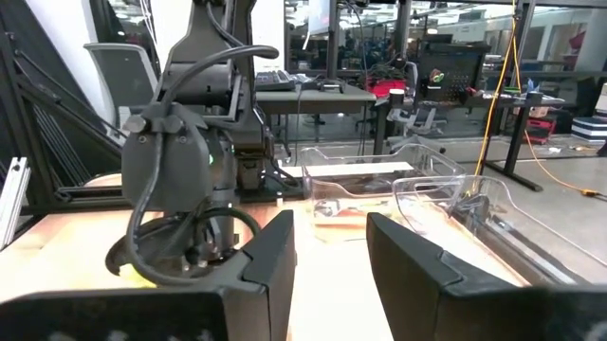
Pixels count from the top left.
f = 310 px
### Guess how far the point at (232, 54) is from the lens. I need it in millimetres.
~277 mm

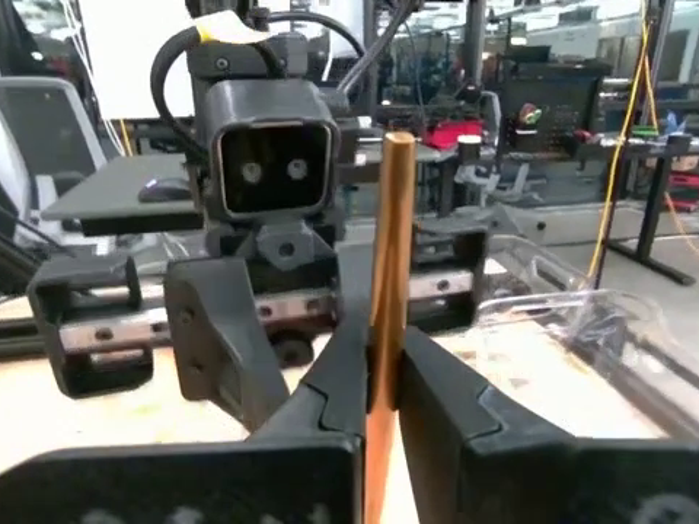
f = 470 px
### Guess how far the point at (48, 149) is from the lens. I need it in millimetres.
~1923 mm

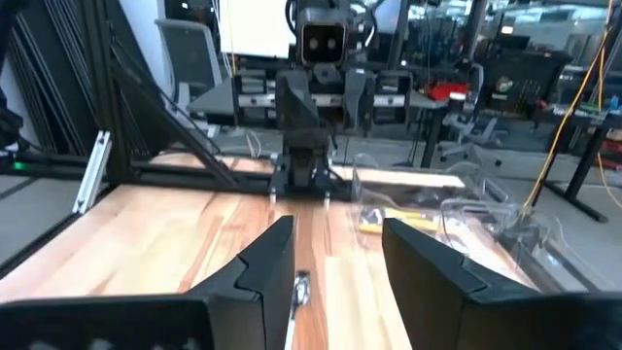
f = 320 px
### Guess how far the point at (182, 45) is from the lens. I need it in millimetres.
~2011 mm

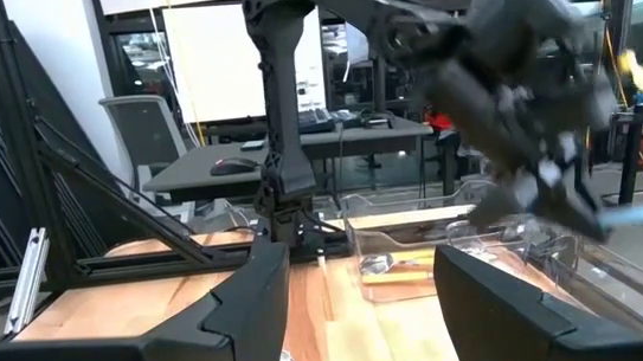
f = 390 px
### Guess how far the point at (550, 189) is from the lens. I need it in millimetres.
~307 mm

